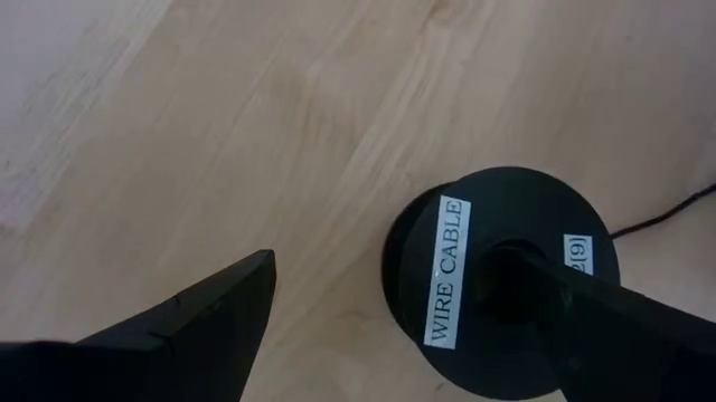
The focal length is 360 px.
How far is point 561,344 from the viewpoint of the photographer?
0.08 m

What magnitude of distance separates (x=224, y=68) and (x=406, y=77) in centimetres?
6.9

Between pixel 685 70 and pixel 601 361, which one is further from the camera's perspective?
pixel 685 70

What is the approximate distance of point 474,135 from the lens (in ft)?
0.47

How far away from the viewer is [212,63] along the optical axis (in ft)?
0.44

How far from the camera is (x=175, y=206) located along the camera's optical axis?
129 mm

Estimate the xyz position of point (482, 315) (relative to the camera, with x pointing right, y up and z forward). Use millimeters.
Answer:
(34, -31, 101)

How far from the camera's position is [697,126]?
15.5 centimetres

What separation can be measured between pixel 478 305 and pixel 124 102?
138mm

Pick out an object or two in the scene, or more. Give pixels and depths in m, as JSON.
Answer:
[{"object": "round spool", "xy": [505, 278], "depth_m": 0.104}]

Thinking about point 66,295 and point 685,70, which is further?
point 685,70

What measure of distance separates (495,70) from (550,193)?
6.4 cm

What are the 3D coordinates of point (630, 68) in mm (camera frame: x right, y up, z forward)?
(115, 58, 153)

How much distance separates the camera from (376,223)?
5.36 inches

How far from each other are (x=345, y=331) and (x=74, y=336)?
0.09m

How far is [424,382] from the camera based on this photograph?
0.13 m

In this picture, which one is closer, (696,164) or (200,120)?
(200,120)

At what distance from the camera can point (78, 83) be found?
0.420ft
